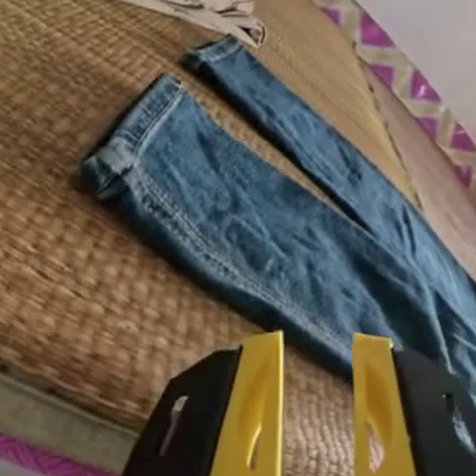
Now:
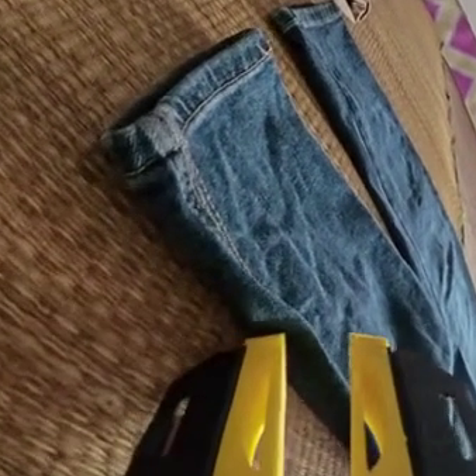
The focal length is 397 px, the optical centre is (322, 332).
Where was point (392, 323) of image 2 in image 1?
[356, 271]
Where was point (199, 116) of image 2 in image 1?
[144, 141]
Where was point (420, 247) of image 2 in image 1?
[370, 212]
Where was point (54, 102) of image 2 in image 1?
[42, 149]
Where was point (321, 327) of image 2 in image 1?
[288, 281]
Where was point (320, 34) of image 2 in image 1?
[227, 63]
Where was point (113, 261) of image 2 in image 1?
[110, 240]
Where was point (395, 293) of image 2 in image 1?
[354, 250]
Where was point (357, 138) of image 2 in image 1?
[282, 135]
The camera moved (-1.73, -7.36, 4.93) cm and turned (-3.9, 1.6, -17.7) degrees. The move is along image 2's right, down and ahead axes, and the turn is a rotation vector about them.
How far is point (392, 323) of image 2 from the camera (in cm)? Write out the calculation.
Same point in image 1: (356, 271)
Lens distortion: small
Corrected for the turn = (356, 271) rotated by (3.9, -1.6, 17.7) degrees = (367, 255)
Parallax in y = 255 - 323 = -68 px
Pixels from centre = 255 - 332 = -77 px
Depth = (focal length * move down - pixels from centre * move ahead) / parallax = (397 * (-7.36) - (-77) * 4.93) / (-68) = (-2921.92 - (-379.61)) / (-68) = -2542.31 / (-68) = 37.4 cm
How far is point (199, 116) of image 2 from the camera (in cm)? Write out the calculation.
Same point in image 1: (144, 141)
Lens distortion: too large to triangulate
Depth ≈ 18.3 cm
